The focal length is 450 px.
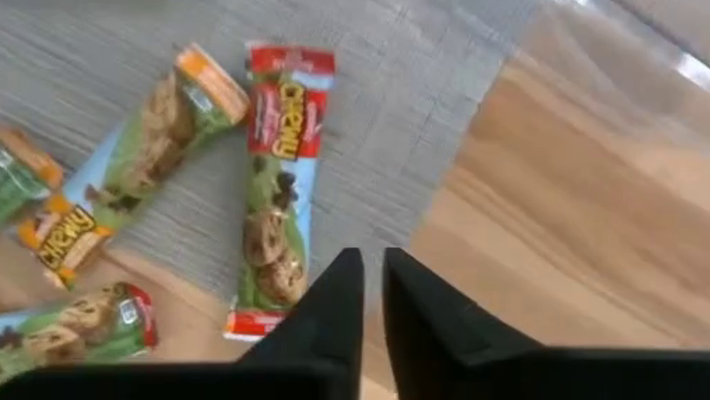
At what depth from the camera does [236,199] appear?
0.220 metres

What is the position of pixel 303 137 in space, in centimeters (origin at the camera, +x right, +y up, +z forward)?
(-2.3, 2.8, 20.1)

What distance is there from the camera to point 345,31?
0.700 feet

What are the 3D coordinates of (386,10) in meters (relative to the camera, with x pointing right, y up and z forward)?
(0.015, 0.090, 0.214)

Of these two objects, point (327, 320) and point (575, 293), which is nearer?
point (327, 320)

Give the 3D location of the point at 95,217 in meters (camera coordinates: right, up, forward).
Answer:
(-0.118, -0.008, 0.200)

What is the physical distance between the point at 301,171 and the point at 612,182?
15.8 cm

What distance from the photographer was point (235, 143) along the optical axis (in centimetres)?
21.6

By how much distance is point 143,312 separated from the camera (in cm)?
21.9

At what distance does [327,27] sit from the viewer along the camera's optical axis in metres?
0.212

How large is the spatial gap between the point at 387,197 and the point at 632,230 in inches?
5.06

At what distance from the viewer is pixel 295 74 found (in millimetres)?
200

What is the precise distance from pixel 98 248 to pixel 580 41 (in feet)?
0.830

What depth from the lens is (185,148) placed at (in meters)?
0.201

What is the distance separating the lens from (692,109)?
23.6 centimetres

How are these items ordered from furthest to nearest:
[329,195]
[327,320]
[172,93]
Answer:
[329,195] > [172,93] > [327,320]

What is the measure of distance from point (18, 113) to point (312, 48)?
0.472 feet

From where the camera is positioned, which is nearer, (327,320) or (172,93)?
(327,320)

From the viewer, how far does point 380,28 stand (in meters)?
0.215

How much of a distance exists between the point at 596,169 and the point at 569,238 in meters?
0.037

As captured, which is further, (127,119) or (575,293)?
(575,293)

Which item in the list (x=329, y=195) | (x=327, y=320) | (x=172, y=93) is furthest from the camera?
(x=329, y=195)

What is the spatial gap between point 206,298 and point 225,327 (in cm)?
1.9
